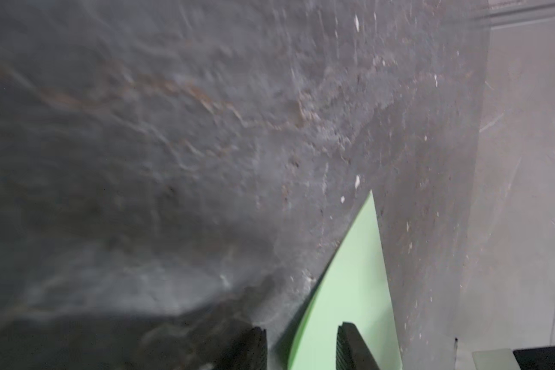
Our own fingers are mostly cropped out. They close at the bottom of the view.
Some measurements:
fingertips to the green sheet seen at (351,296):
3 inches
